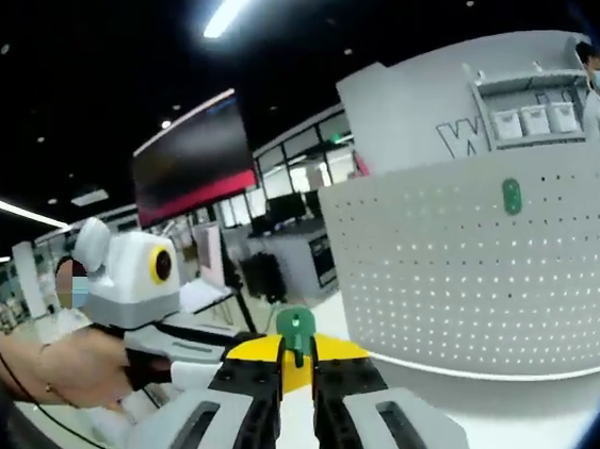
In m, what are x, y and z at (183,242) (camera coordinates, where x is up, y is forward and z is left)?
(-0.344, 4.124, 2.337)

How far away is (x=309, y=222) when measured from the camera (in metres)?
3.12

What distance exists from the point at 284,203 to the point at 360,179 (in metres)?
2.83

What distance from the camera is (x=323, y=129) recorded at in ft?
12.88

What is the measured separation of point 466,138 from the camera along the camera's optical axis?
1.92m

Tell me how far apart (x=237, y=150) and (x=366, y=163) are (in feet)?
8.04

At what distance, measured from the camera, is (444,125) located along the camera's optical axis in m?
2.06

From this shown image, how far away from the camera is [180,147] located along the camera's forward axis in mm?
682

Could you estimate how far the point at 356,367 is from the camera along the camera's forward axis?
0.230ft

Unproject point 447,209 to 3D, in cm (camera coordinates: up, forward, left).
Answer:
(2.2, 25.5, -19.6)

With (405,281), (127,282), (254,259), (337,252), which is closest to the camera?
(127,282)

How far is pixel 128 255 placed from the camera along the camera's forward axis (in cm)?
11.0

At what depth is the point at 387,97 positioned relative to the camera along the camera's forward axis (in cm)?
234.5

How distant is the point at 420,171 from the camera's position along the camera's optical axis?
271 millimetres

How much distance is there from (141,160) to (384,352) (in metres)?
1.05

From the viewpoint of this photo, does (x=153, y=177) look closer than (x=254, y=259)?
Yes

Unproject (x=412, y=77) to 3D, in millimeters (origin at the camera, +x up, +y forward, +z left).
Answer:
(1844, 2109, -1404)

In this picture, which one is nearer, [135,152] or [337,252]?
[337,252]

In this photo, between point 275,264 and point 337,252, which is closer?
point 337,252

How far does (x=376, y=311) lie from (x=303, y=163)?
433.5cm

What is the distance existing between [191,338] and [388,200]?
30.4 centimetres

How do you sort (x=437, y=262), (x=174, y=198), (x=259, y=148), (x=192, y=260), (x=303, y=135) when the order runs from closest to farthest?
(x=437, y=262) < (x=174, y=198) < (x=192, y=260) < (x=303, y=135) < (x=259, y=148)

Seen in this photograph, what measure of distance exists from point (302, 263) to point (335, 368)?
2.51 metres
